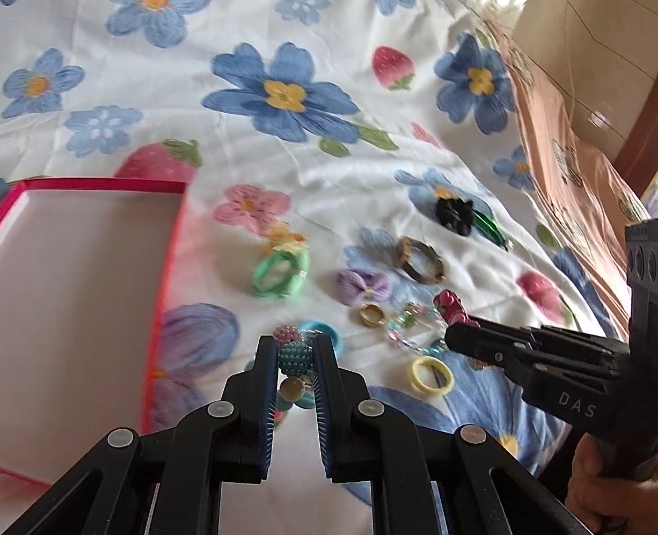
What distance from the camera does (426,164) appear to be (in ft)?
1.828

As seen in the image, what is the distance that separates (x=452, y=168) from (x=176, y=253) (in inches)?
21.25

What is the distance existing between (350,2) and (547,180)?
68.3 centimetres

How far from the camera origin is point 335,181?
0.414 metres

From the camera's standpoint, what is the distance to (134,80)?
15.54 inches

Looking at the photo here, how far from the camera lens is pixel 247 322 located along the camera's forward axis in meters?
0.247

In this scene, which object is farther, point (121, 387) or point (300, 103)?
point (300, 103)

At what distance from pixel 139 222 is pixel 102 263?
59 mm

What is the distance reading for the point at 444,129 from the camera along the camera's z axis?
2.335 feet

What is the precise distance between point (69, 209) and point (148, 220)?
98mm

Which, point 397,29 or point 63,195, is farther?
point 397,29

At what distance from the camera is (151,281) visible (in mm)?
244

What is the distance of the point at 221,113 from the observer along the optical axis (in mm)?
439

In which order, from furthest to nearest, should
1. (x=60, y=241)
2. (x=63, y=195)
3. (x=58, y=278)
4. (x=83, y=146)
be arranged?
(x=83, y=146) → (x=63, y=195) → (x=60, y=241) → (x=58, y=278)

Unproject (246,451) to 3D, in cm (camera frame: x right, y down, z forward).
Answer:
(-1.9, 4.4, 6.8)

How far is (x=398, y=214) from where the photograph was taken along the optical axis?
40.0 cm

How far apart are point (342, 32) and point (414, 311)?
56.5 cm

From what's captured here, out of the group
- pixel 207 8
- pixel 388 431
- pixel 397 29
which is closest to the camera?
pixel 388 431

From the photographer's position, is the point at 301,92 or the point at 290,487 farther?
the point at 301,92

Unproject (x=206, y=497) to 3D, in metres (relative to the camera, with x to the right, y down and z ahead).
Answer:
(-0.023, 0.045, 0.050)

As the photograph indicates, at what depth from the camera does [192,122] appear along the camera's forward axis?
1.332 ft

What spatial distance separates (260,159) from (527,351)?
0.358 metres

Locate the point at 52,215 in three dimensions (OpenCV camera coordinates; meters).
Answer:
(-0.284, -0.053, 0.251)
